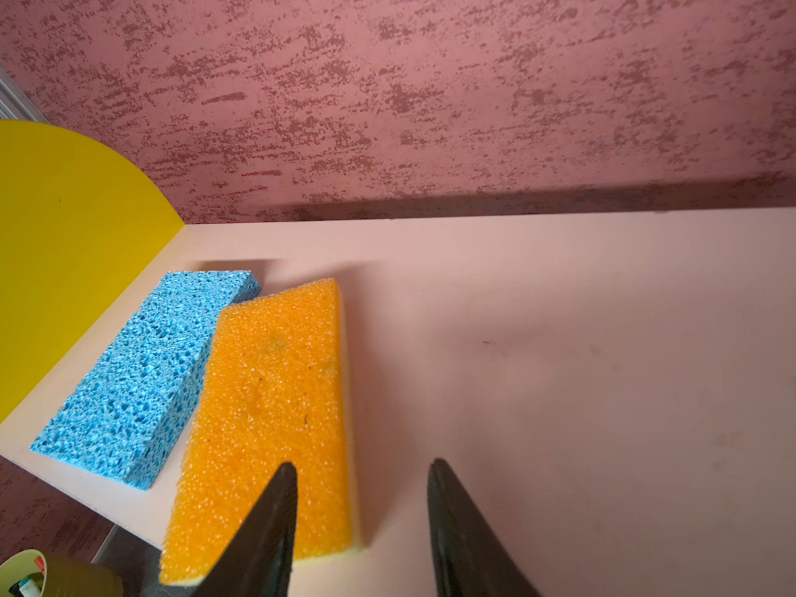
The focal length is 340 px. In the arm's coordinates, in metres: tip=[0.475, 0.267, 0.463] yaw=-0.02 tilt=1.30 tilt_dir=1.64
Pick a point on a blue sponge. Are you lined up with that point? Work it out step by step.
Blue sponge: pixel (112, 432)
Going straight down, the gripper lands at: (387, 523)
Error right in the image ≈ -0.129 m
Error up in the image ≈ 0.041 m
Image right, in the arm's axes = (cos(yaw), sin(yaw)) = (cos(-0.02), sin(-0.02)) = (1.000, -0.020)
Image up, in the arm's axes = (-sin(yaw), cos(yaw)) = (0.020, 1.000)
Move = error right × image right + error up × image up = -0.129 × (1.000, -0.020) + 0.041 × (0.020, 1.000) = (-0.128, 0.044) m
Goal = tip + move = (0.475, 0.267) + (-0.128, 0.044) = (0.347, 0.311) m
Distance to move = √((-0.128)² + 0.044²) = 0.135 m
Lined up (within 0.02 m)? 0.135 ≥ 0.02, so no
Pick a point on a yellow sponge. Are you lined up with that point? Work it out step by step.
Yellow sponge: pixel (271, 417)
Going straight down, the gripper lands at: (387, 523)
Error right in the image ≈ -0.041 m
Error up in the image ≈ 0.032 m
Image right, in the arm's axes = (cos(yaw), sin(yaw)) = (cos(-0.02), sin(-0.02)) = (1.000, -0.020)
Image up, in the arm's axes = (-sin(yaw), cos(yaw)) = (0.020, 1.000)
Move = error right × image right + error up × image up = -0.041 × (1.000, -0.020) + 0.032 × (0.020, 1.000) = (-0.040, 0.033) m
Goal = tip + move = (0.475, 0.267) + (-0.040, 0.033) = (0.435, 0.300) m
Distance to move = √((-0.040)² + 0.033²) = 0.052 m
Lined up (within 0.02 m)? 0.052 ≥ 0.02, so no
